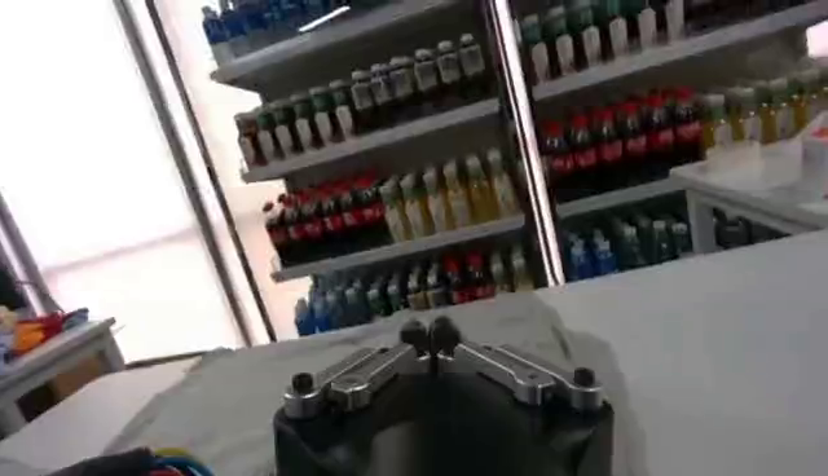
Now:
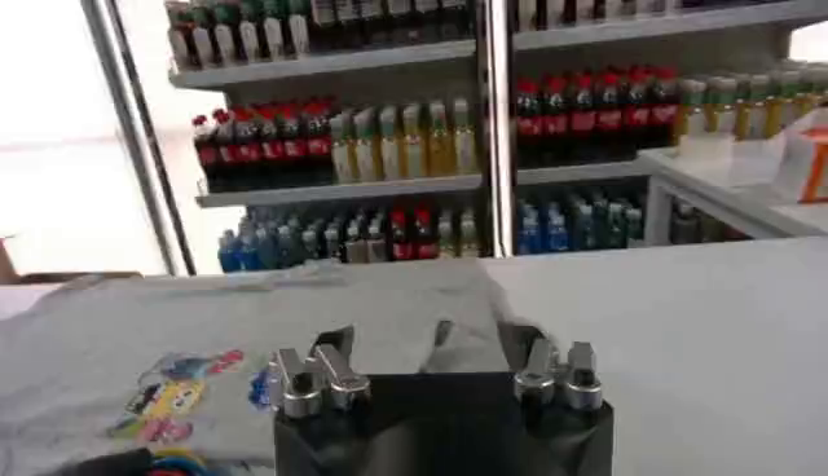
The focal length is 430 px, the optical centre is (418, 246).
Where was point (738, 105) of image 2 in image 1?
[762, 109]
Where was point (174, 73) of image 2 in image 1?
[244, 171]
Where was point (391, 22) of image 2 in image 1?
[421, 97]
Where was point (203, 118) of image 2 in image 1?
[271, 204]
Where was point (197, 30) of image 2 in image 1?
[260, 133]
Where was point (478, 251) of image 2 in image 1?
[531, 284]
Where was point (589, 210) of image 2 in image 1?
[633, 231]
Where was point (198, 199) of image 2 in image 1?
[273, 276]
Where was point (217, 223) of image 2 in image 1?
[290, 294]
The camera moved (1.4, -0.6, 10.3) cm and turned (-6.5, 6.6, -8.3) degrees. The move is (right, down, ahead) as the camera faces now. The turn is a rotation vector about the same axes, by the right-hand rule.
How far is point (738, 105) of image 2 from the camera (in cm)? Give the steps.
Same point in image 1: (762, 109)
Lens distortion: small
With the camera's turn undone = (762, 109) rotated by (6.5, -6.6, 8.3) degrees = (716, 113)
Disparity in x = 716 - 738 = -22 px
Pixels from centre = 716 - 418 = 298 px
Depth = (focal length * move right - pixels from centre * move ahead) / disparity = (430 * 1.4 - 298 * 10.3) / (-22) = (602 - 3069.4) / (-22) = -2467.4 / (-22) = 112.2 cm
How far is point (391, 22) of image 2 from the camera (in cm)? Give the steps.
Same point in image 1: (421, 97)
Lens distortion: small
With the camera's turn undone = (421, 97) rotated by (6.5, -6.6, 8.3) degrees = (397, 38)
Disparity in y = 38 - 22 = 16 px
Pixels from centre = 38 - 246 = -208 px
Depth = (focal length * move down - pixels from centre * move ahead) / disparity = (430 * (-0.6) - (-208) * 10.3) / 16 = (-258 - (-2142.4)) / 16 = 1884.4 / 16 = 117.8 cm
